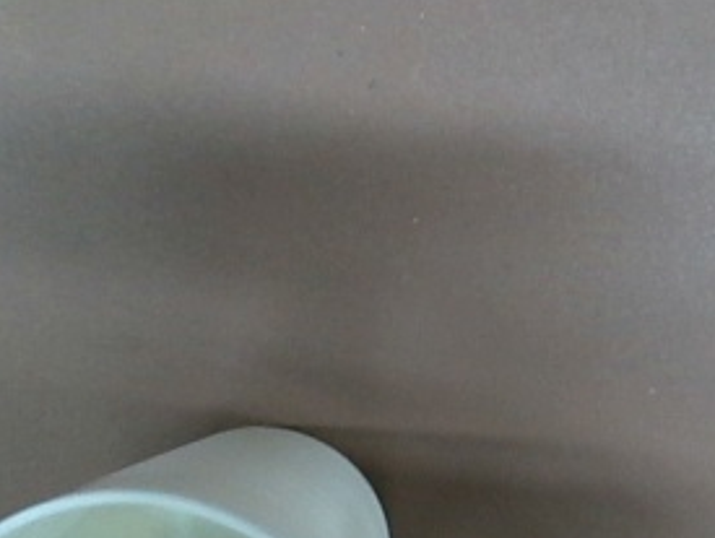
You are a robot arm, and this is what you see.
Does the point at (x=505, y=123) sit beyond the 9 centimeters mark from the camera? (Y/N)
Y
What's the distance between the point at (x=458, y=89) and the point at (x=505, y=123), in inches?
The point at (x=505, y=123) lies at a distance from the point at (x=458, y=89) of about 0.5 inches.
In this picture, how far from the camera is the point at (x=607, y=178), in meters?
From where the picture was taken, the point at (x=607, y=178) is about 0.215 meters away.
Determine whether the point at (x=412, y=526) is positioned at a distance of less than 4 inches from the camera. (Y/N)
N
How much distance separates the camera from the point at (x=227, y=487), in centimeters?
The range from the camera to the point at (x=227, y=487) is 16.6 centimeters.
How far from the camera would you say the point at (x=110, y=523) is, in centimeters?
From where the picture was taken, the point at (x=110, y=523) is about 21.8 centimeters away.
